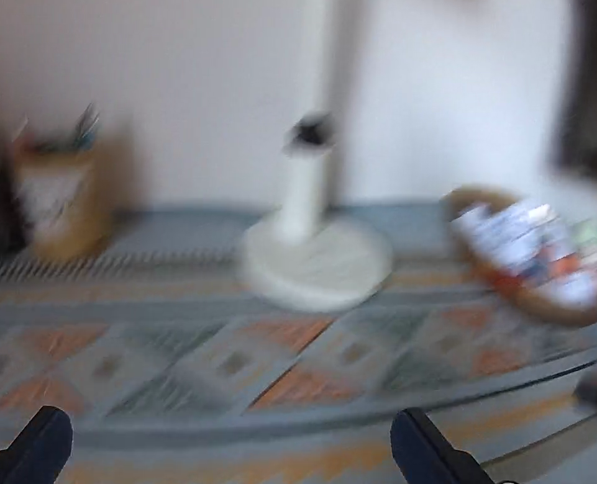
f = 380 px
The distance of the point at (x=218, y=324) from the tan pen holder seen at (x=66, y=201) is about 18.0 centimetres.
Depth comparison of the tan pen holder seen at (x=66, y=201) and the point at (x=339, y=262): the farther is the point at (x=339, y=262).
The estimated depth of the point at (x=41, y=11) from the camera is 27.6 centimetres.
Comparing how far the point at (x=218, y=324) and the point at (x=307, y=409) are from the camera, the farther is the point at (x=218, y=324).
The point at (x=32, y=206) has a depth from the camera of 29.4 centimetres.
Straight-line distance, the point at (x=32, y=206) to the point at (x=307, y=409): 30.1 centimetres.
